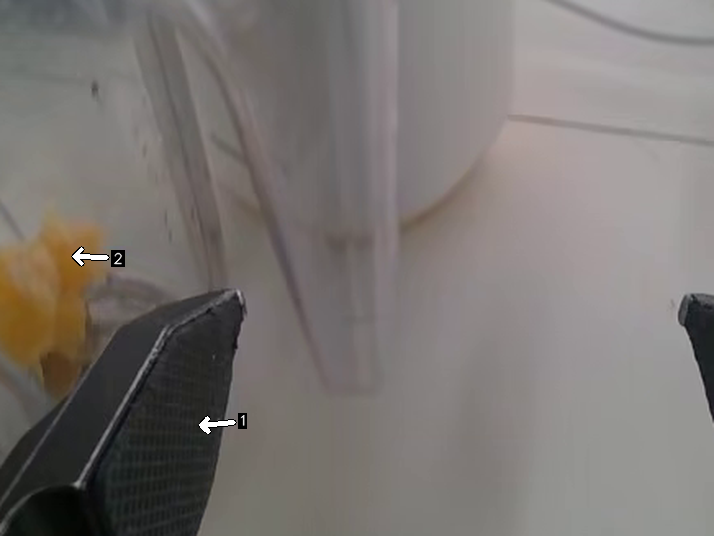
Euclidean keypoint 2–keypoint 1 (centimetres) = 14.8
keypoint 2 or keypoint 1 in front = keypoint 1
